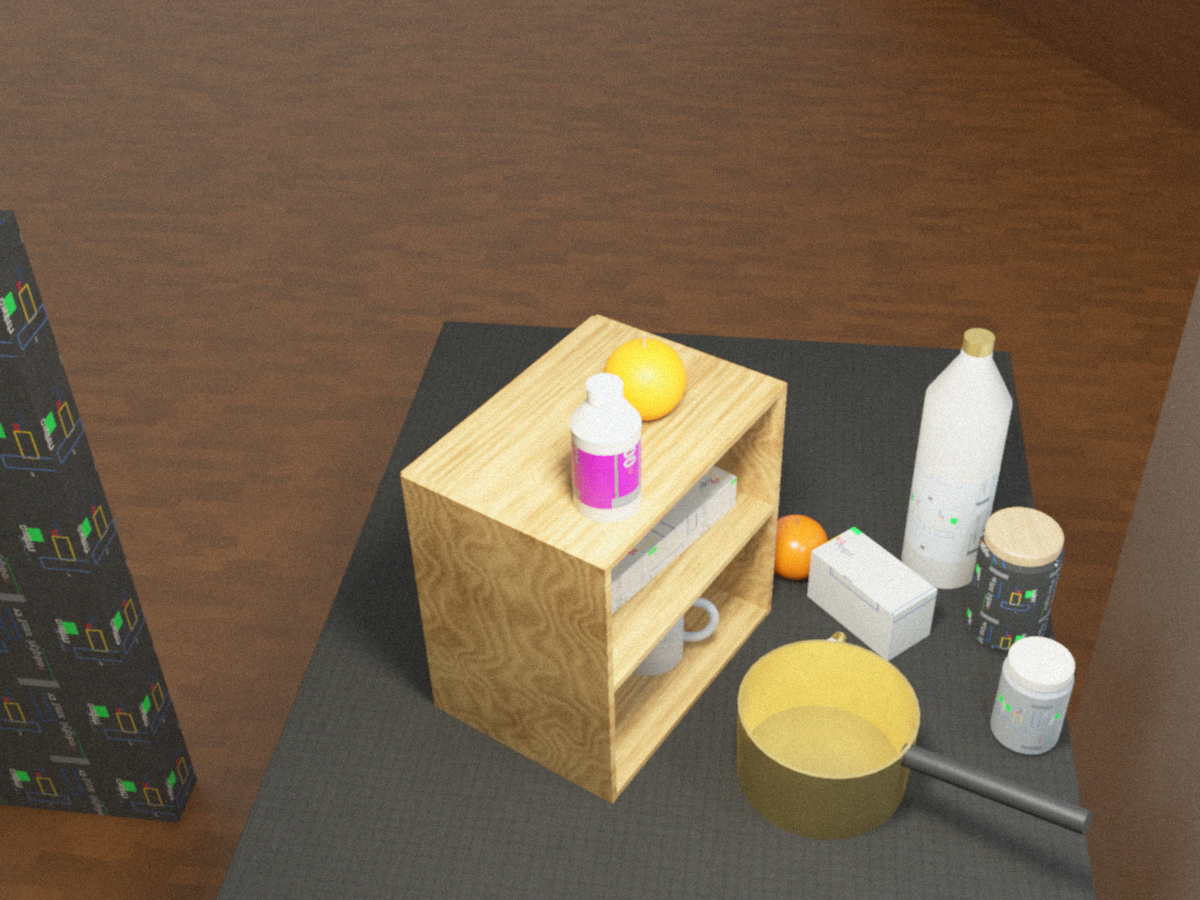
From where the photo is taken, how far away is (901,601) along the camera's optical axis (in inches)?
57.88

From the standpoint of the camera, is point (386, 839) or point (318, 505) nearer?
point (386, 839)

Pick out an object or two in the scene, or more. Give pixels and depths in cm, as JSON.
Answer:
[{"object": "jar", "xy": [1014, 577], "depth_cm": 143.2}, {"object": "bottle", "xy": [606, 452], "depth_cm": 116.6}]

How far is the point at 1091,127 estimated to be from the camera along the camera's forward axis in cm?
451.8

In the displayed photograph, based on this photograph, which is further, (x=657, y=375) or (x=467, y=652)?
(x=467, y=652)

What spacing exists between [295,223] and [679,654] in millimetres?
2986

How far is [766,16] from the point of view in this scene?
5.295m

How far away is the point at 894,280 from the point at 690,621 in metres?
2.489

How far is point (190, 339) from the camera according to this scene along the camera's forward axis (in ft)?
12.145

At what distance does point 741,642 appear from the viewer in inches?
59.75

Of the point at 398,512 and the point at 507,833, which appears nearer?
the point at 507,833

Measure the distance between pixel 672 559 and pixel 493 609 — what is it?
19.8 cm

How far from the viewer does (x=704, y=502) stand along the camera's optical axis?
55.23 inches

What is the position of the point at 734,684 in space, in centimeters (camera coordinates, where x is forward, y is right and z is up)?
(147.9, 14.1, -24.6)

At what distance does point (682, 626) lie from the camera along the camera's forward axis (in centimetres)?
147.4

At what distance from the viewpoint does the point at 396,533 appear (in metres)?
1.677

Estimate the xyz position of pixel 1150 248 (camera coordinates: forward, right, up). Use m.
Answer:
(3.935, 1.537, 0.562)

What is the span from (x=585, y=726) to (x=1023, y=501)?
0.673 metres
